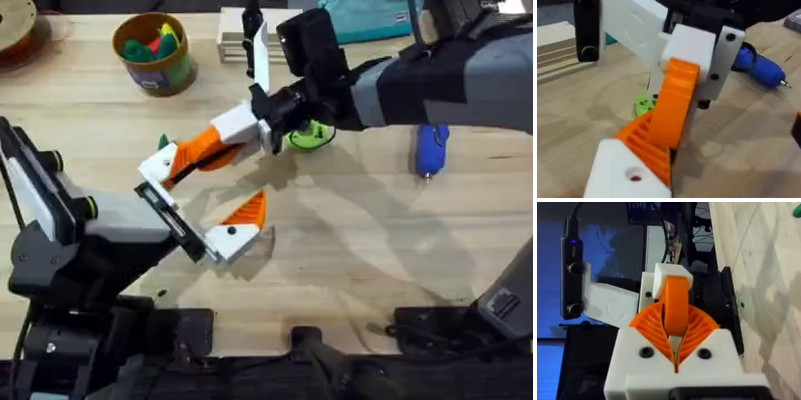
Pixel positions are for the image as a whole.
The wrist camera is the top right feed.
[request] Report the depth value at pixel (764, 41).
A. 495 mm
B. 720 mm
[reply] B.
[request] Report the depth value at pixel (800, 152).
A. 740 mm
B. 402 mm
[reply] B.
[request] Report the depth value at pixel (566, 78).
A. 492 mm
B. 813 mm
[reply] A.
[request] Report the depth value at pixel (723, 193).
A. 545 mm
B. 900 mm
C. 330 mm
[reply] C.
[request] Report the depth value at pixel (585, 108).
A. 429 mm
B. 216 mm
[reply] A.
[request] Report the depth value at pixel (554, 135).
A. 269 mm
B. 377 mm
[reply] B.
